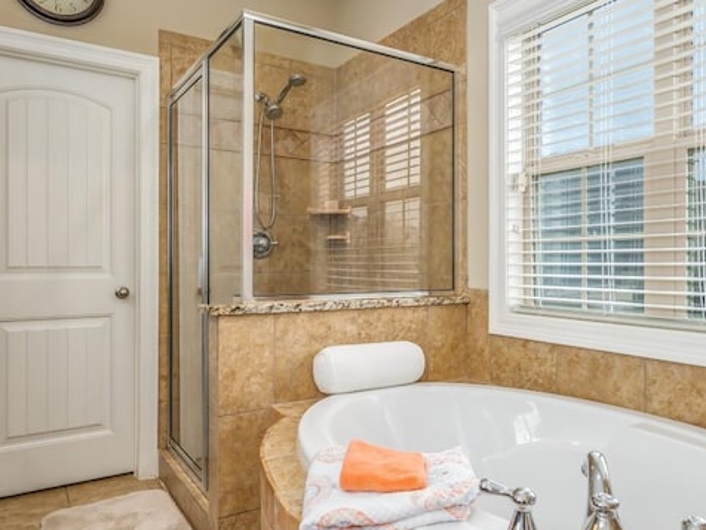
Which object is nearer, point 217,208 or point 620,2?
point 620,2

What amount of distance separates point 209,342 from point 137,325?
108 centimetres

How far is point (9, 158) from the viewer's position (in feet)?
8.28

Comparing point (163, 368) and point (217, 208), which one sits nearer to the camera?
point (217, 208)

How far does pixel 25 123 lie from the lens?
2562 millimetres

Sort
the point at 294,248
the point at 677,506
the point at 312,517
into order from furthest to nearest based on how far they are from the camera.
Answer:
the point at 294,248
the point at 677,506
the point at 312,517

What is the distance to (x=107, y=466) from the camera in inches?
107

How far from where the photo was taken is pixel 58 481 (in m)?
2.63

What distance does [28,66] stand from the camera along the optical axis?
2.57 meters

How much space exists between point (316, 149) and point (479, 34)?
2.85 feet

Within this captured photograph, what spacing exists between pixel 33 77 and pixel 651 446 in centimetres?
294

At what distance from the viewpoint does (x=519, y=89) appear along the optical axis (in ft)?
6.82

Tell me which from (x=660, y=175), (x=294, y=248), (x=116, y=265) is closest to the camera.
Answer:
(x=660, y=175)

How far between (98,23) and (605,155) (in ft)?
7.93

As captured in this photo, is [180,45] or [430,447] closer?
[430,447]

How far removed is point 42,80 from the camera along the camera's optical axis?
260 centimetres

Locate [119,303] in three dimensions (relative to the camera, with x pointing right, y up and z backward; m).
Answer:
(-1.17, -0.20, -2.75)

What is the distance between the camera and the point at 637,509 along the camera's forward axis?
1355mm

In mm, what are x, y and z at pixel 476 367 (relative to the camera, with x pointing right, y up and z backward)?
(531, -437, -2218)

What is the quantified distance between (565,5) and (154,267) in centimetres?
220

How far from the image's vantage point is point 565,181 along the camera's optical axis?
1.93 m

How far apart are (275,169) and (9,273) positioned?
4.82 feet

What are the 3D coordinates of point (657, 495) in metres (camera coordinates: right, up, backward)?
(0.81, -0.61, -1.34)
